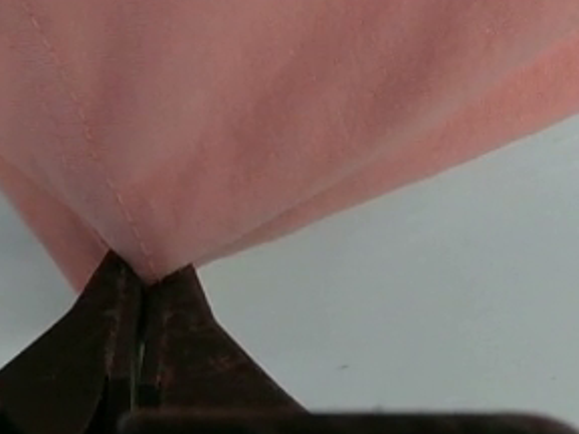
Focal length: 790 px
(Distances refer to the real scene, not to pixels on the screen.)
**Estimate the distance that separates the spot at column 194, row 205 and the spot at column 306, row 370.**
My estimate is 0.055 metres.

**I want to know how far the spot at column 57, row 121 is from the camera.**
0.130 metres or so.

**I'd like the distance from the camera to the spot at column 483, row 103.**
That's 0.142 metres.

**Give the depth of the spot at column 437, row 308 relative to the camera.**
Roughly 0.170 metres from the viewpoint.

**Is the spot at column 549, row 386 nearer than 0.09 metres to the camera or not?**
no

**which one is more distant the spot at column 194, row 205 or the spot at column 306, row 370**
The spot at column 306, row 370 lies farther out.

